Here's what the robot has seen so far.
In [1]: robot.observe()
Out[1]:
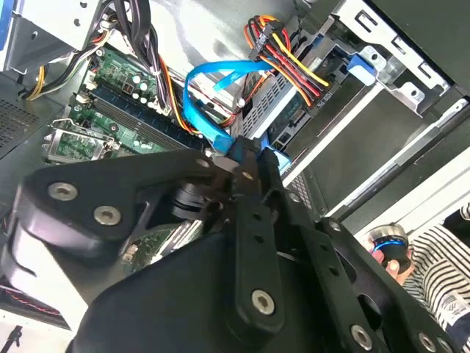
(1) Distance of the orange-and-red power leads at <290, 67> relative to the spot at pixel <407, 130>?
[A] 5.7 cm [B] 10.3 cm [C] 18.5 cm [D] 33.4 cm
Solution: [B] 10.3 cm
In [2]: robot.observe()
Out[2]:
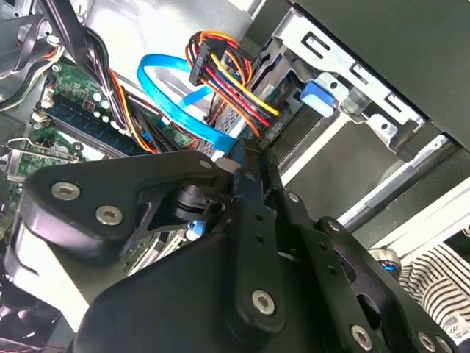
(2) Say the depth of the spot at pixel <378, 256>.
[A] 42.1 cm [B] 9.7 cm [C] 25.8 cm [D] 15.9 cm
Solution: [A] 42.1 cm
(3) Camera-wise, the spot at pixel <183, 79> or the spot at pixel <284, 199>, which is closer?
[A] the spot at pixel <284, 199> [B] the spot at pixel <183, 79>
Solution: [A] the spot at pixel <284, 199>
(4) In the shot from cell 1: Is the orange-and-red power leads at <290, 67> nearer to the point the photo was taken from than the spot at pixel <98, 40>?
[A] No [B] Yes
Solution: [B] Yes
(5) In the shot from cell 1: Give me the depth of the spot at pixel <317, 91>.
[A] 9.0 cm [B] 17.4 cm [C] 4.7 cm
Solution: [B] 17.4 cm
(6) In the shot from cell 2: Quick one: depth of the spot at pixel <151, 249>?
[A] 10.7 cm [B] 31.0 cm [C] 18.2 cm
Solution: [B] 31.0 cm
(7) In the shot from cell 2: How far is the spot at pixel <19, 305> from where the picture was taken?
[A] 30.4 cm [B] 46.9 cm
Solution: [A] 30.4 cm
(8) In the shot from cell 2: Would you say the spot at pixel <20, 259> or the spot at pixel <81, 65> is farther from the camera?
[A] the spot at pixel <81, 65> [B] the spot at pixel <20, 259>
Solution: [A] the spot at pixel <81, 65>
